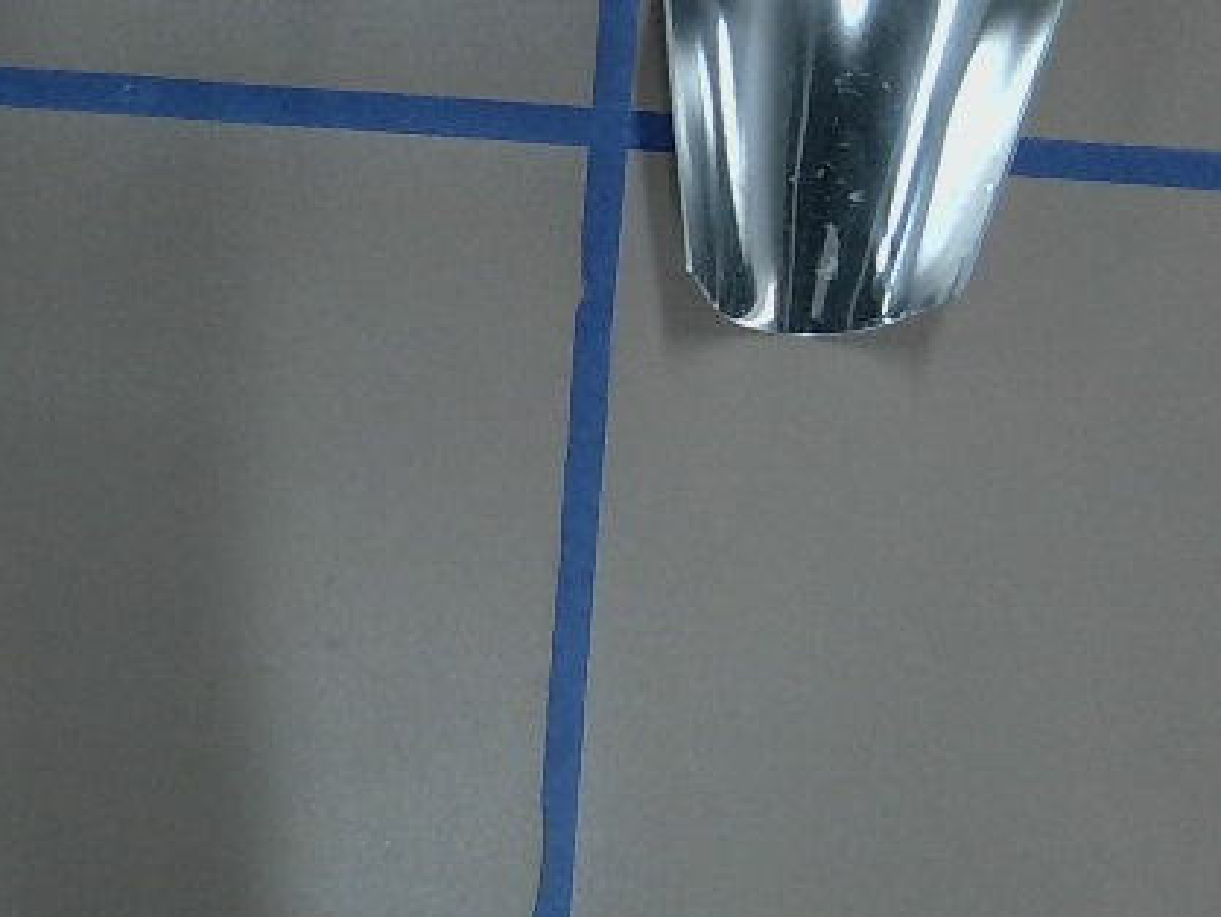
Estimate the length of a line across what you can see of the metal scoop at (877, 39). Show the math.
Actual span ≈ 9.0 cm
Edges: (667, 39), (1053, 39)
Span in pixels = 1053 - 667 = 386 px
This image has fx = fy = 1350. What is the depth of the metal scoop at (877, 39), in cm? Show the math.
Distance = focal length * actual span / span in pixels = 1350 * 9.0 / 386 = 31.5 cm
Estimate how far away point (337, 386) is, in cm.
34.9
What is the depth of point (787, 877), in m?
0.362
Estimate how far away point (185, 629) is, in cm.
35.2
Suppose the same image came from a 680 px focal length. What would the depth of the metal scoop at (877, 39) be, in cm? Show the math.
Distance = focal length * actual span / span in pixels = 680 * 9.0 / 386 = 15.9 cm
